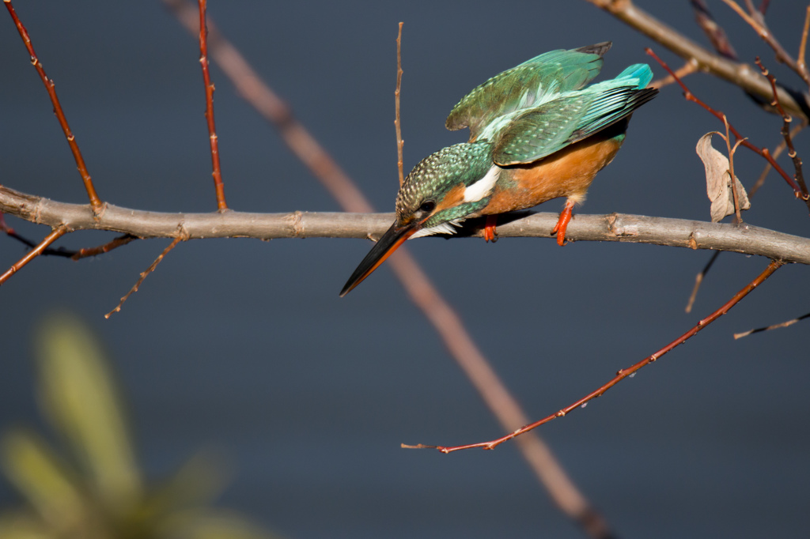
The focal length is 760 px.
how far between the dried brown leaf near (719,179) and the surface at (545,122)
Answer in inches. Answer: Around 4.0 inches
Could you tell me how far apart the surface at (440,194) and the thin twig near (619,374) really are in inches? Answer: Around 5.2 inches
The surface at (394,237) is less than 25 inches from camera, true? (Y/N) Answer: Y
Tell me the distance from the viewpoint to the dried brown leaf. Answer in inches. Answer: Around 12.7 inches
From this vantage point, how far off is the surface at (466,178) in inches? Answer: Around 15.4 inches
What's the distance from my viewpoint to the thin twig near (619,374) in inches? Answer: Around 11.7 inches
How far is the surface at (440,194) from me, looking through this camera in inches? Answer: Around 15.0 inches
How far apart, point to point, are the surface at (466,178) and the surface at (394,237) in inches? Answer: Around 2.2 inches
